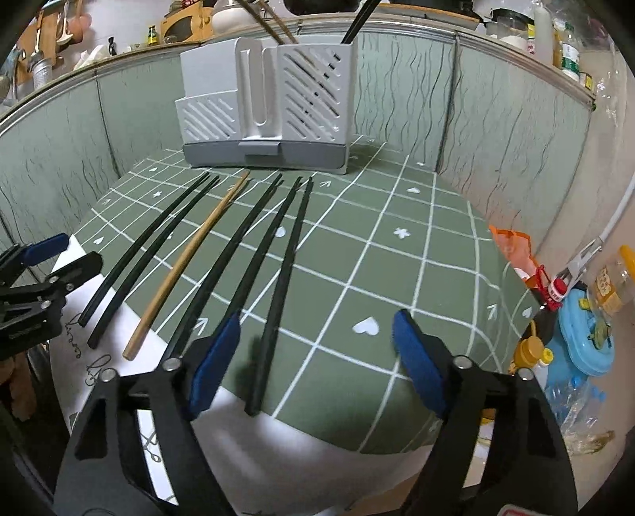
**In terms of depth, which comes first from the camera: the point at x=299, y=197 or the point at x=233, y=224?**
the point at x=233, y=224

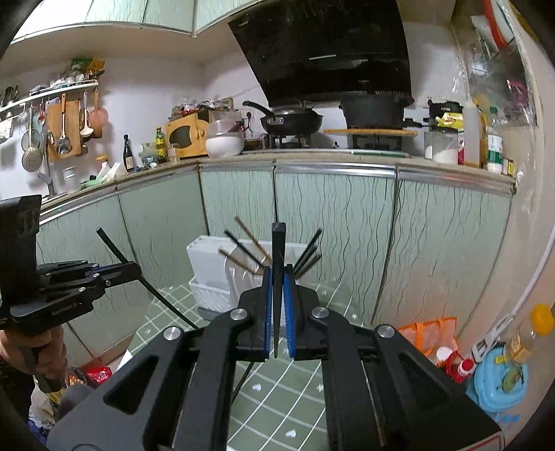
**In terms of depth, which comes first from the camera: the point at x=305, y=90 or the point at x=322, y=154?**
the point at x=322, y=154

